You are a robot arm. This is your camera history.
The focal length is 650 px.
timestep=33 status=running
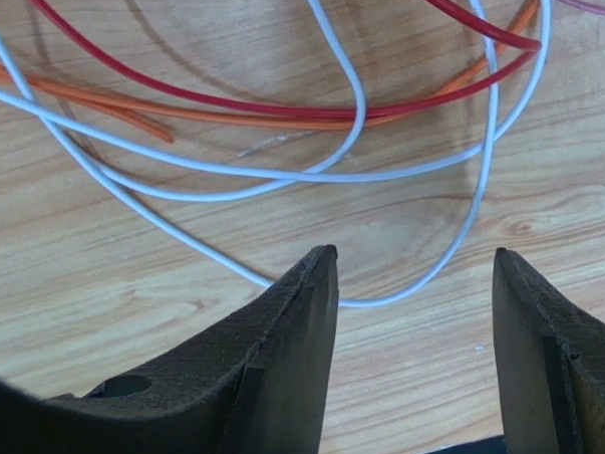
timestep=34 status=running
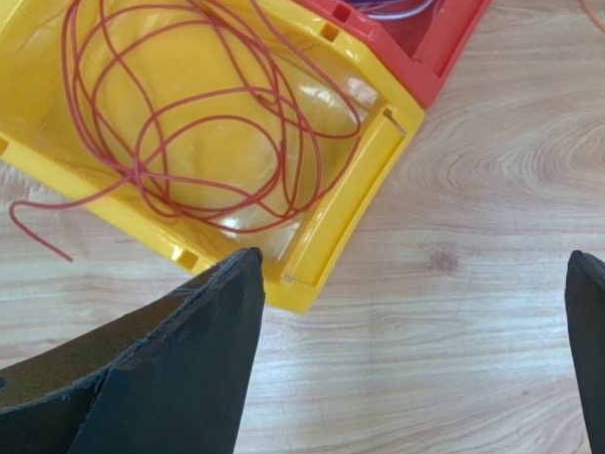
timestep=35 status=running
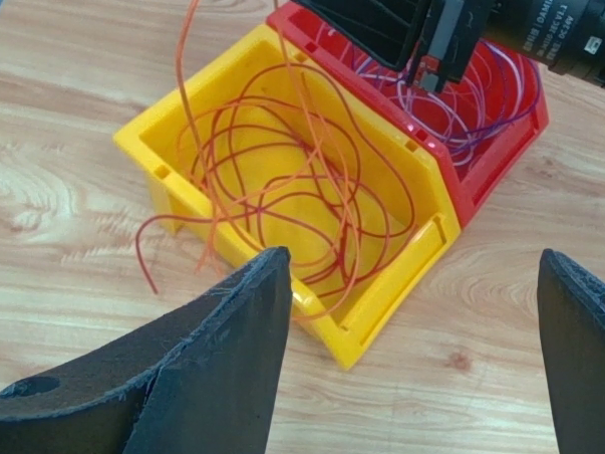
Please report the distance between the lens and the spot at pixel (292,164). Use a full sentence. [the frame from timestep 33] Relative to the camera, the spot at pixel (292,164) sits at a depth of 15.8 cm.
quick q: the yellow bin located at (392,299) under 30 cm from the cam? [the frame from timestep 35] nope
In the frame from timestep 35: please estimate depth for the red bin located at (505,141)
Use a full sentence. The estimated depth of the red bin located at (505,141) from the camera is 44.4 cm.
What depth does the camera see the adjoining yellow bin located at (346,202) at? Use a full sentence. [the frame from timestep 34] In camera coordinates, the adjoining yellow bin located at (346,202) has a depth of 32.0 cm.
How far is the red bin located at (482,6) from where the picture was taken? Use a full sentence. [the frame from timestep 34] The z-distance from the camera to the red bin located at (482,6) is 32.1 cm.
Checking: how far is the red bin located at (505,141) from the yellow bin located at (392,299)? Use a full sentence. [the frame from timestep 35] A straight line from the red bin located at (505,141) to the yellow bin located at (392,299) would be 14.4 cm long.
